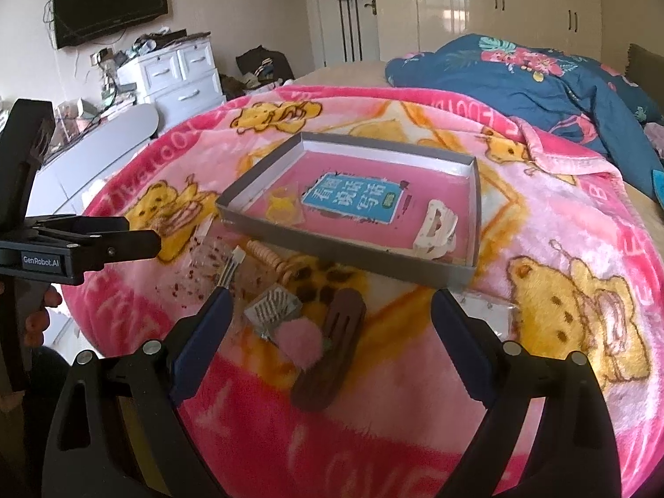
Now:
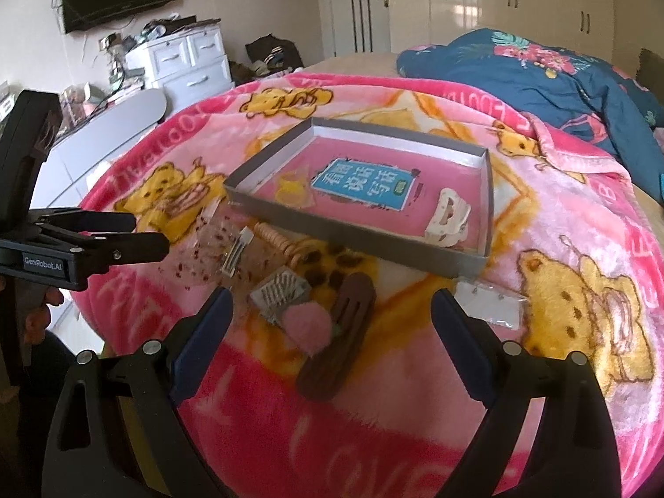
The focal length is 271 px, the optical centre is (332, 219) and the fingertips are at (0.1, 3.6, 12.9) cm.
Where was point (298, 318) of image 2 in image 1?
[291, 334]
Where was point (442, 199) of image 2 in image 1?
[430, 210]
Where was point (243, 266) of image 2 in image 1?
[236, 284]
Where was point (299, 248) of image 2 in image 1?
[291, 265]
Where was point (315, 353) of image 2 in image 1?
[308, 366]
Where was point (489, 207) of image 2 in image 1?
[477, 216]
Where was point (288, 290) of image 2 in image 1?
[280, 306]
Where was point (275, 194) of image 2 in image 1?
[266, 211]
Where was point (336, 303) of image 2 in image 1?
[327, 318]
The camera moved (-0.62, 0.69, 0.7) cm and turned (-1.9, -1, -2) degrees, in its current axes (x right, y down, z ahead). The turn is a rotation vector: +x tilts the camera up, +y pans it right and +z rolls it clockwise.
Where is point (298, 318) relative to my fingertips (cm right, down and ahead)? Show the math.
Match in image 1: (291, 334)
Lens distortion: small
With the camera's turn undone = (291, 334) rotated by (1.9, 1, 2) degrees = (293, 322)
Shift in x = 293 − 298 = -5 px, too small to triangulate
Estimated depth ≈ 18.2 cm
Right of the camera ≈ -2.4 cm
Down from the camera ≈ 7.0 cm
From the fingertips = (right, down, depth) − fingertips = (-2.4, 7.0, 18.2) − (0.1, 3.6, 12.9) = (-2.5, 3.4, 5.3) cm
Is that point where the fingertips would close? no
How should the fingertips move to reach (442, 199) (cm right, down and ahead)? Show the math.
Match in image 1: (430, 210)
Lens distortion: small
With the camera's turn undone = (430, 210) rotated by (1.9, 1, 2) degrees = (436, 204)
Shift in x = 436 − 442 = -6 px, too small to triangulate
Estimated depth ≈ 27.7 cm
Right of the camera ≈ 12.0 cm
Down from the camera ≈ -2.2 cm
From the fingertips = (right, down, depth) − fingertips = (12.0, -2.2, 27.7) − (0.1, 3.6, 12.9) = (11.9, -5.8, 14.8) cm
Is that point where the fingertips would close? no
